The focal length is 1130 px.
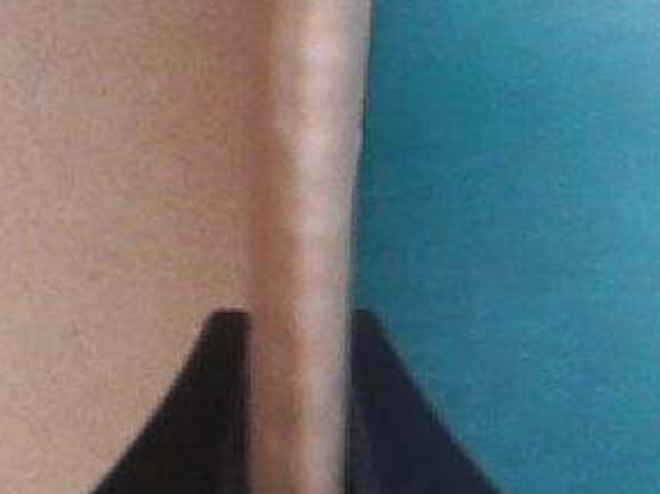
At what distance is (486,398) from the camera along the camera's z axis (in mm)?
183

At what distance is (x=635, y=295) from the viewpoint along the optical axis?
0.174 meters

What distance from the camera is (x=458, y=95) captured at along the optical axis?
16.4cm

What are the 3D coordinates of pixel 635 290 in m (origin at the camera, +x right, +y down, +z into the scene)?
(0.045, 0.006, 0.174)

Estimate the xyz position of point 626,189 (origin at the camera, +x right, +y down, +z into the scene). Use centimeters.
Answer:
(4.3, -0.9, 16.8)

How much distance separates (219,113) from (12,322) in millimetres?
49

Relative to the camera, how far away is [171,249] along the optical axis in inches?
6.80

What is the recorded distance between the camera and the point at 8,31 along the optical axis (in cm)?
16.2

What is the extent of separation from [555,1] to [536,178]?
0.026 metres

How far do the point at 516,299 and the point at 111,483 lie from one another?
0.327 feet

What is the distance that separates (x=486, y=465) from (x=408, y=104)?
6.0 centimetres

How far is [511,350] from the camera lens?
0.179 metres

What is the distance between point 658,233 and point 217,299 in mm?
66

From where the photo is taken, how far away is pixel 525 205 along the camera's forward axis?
17.0 centimetres

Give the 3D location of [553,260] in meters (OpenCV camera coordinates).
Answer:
(0.033, 0.002, 0.173)

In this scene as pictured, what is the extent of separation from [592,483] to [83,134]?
0.096m

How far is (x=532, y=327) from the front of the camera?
0.177 meters

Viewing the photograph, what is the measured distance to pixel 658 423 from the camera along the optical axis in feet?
0.596
